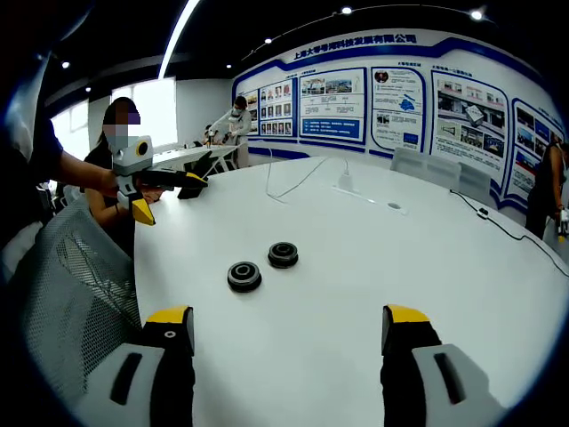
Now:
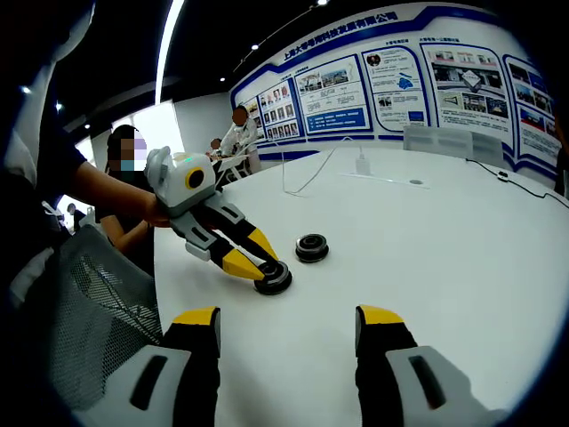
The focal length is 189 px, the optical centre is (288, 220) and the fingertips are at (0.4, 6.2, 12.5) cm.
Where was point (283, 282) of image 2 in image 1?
[253, 283]
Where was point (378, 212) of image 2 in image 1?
[351, 230]
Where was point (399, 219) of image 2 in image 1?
[370, 240]
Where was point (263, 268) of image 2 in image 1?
[237, 267]
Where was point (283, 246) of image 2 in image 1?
[256, 249]
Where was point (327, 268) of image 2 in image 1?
[296, 275]
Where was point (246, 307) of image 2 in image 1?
[218, 302]
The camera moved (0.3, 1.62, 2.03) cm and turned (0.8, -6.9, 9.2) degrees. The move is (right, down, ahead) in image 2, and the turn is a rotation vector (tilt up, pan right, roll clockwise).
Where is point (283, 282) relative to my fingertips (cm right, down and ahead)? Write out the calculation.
In image 1: (253, 283)
Lens distortion: small
Without the rotation = (253, 283) rotated by (-0.8, 6.9, -9.2) degrees = (287, 288)
Parallax in y = 288 − 282 = 6 px, too small to triangulate
Estimated depth ≈ 19.7 cm
Right of the camera ≈ -0.5 cm
Down from the camera ≈ 6.7 cm
Offset = (right, down, depth) − fingertips = (-0.5, 6.7, 19.7) − (0.4, 6.2, 12.5) = (-0.9, 0.5, 7.2) cm
Between the fingers? no
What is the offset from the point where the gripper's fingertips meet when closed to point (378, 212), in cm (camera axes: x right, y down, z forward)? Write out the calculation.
In image 1: (351, 230)
Lens distortion: small
Without the rotation = (351, 230) rotated by (-0.8, 6.9, -9.2) degrees = (378, 221)
Parallax in y = 221 − 212 = 9 px, too small to triangulate
Estimated depth ≈ 32.0 cm
Right of the camera ≈ 16.6 cm
Down from the camera ≈ -1.6 cm
Offset = (right, down, depth) − fingertips = (16.6, -1.6, 32.0) − (0.4, 6.2, 12.5) = (16.2, -7.8, 19.5) cm
Between the fingers? no
